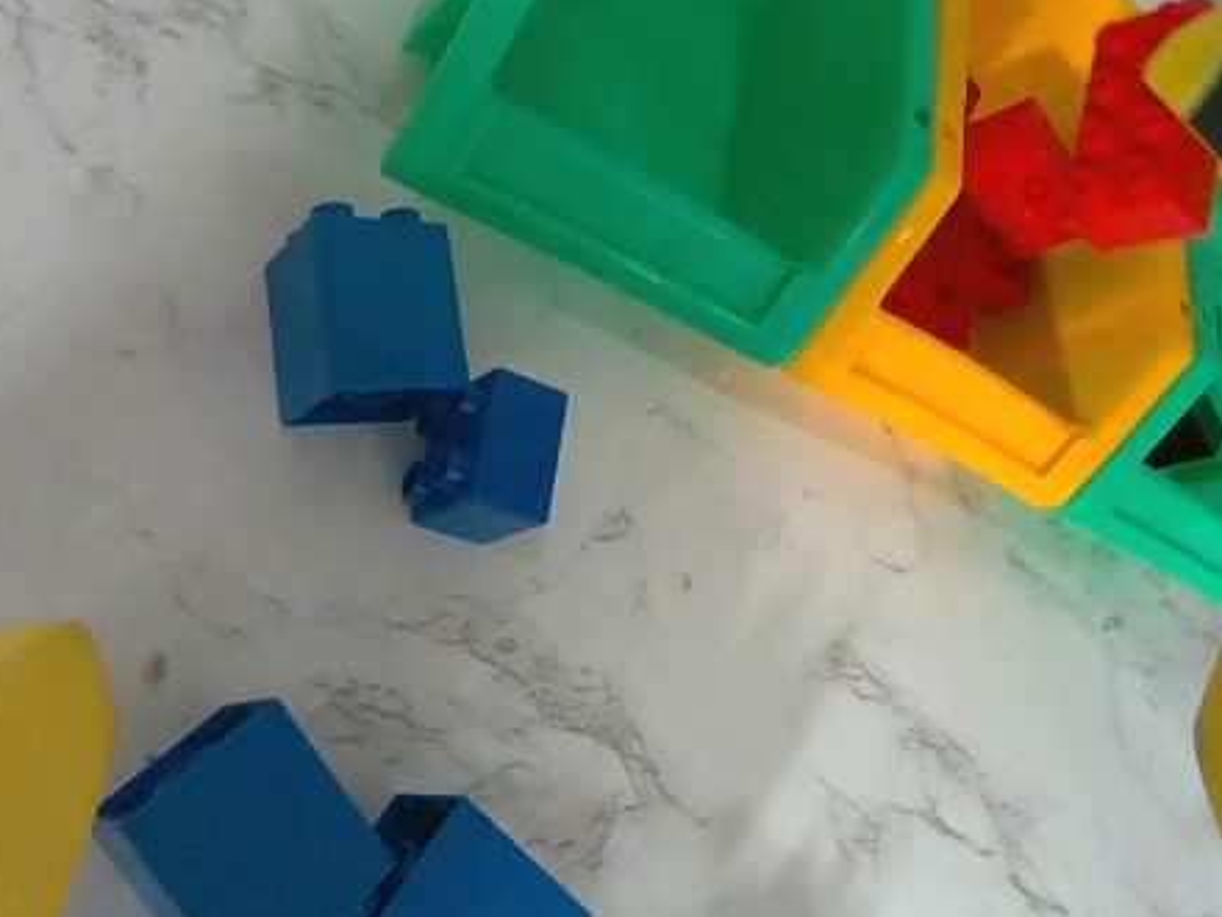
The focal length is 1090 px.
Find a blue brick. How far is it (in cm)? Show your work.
Position in the image: (359, 287)
Endpoints: (356, 217), (376, 419)
Span in the image = sqrt((376 - 356)**2 + (419 - 217)**2) = 203 px
Actual span ~ 4.5 cm
Depth = focal length * actual span / span in the image = 1090 * 4.5 / 203 = 24.2 cm
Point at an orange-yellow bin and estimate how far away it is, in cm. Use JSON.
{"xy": [1065, 376], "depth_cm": 36.1}
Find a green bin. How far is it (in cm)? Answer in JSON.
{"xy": [681, 31], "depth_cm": 35.6}
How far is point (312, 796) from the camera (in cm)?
19.3
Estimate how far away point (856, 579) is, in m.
0.333
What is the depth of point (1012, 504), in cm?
39.0
